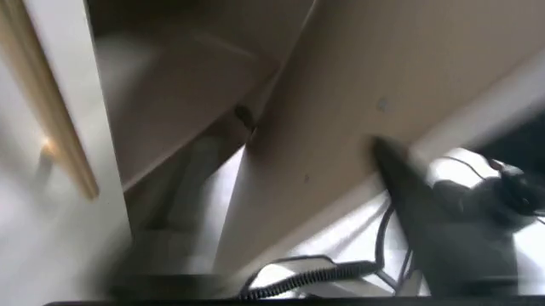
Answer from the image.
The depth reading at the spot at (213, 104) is forty-two centimetres.
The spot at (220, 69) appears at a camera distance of forty-seven centimetres.
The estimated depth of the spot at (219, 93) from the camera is forty-four centimetres.
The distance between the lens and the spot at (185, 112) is thirty-nine centimetres.
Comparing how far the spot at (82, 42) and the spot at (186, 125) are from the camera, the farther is the spot at (186, 125).
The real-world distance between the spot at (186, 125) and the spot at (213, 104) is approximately six centimetres.
